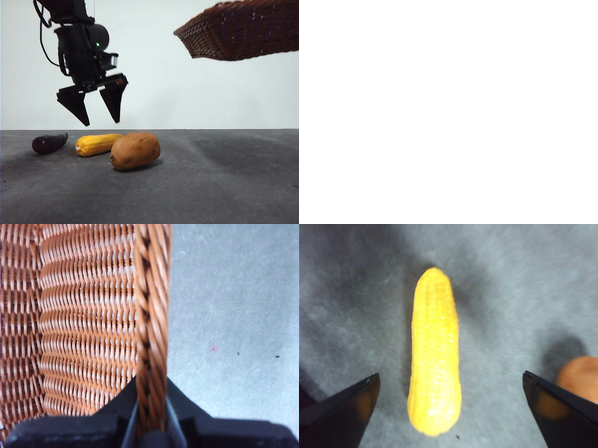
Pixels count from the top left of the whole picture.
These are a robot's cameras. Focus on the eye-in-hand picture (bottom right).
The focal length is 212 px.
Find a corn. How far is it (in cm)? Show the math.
Position in the image: (434, 352)
Edge pixels: (434, 267), (434, 435)
Apparent size = 435 - 267 = 168 px
Real size ≈ 13.8 cm
Distance from the camera = focal length * real size / apparent size = 212 * 13.8 / 168 = 17.4 cm
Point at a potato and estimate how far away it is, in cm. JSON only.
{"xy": [581, 375], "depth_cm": 17.9}
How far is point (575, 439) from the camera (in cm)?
8.8
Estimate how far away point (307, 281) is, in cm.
19.0
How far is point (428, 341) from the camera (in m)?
0.170
